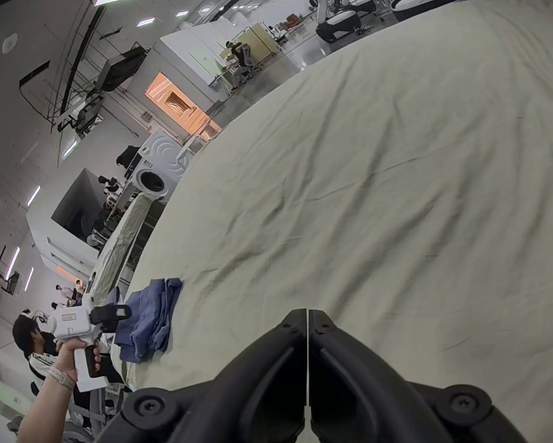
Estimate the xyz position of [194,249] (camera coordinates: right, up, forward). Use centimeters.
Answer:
(-19.1, -6.5, 50.5)

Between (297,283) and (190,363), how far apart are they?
0.23 meters

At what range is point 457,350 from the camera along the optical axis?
0.362 ft

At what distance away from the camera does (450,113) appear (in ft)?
0.71

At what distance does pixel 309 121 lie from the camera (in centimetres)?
46.7

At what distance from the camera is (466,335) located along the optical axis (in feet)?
0.37

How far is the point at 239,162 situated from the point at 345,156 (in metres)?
0.37

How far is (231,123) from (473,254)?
3.681 ft

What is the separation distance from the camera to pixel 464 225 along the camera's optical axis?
153mm

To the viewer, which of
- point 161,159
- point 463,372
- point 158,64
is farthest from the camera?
point 158,64

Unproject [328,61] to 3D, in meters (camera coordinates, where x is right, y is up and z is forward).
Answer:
(0.176, 0.592, 0.684)

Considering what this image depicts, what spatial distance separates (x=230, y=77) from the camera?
640.6 cm

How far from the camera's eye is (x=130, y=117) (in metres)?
6.10

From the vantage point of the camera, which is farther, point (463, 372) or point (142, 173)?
point (142, 173)

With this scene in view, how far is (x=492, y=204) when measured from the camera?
0.14m

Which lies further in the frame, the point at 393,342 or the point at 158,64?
the point at 158,64

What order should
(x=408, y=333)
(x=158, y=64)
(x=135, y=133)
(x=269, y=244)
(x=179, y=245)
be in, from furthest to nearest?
1. (x=135, y=133)
2. (x=158, y=64)
3. (x=179, y=245)
4. (x=269, y=244)
5. (x=408, y=333)

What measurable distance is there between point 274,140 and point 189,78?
751.7 cm

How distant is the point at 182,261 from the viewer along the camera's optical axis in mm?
520

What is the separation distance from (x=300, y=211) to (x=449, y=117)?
248mm

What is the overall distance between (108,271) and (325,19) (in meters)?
4.19

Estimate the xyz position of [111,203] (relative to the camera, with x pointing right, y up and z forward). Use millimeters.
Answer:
(-2557, 259, 2907)

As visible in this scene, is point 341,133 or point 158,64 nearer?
point 341,133
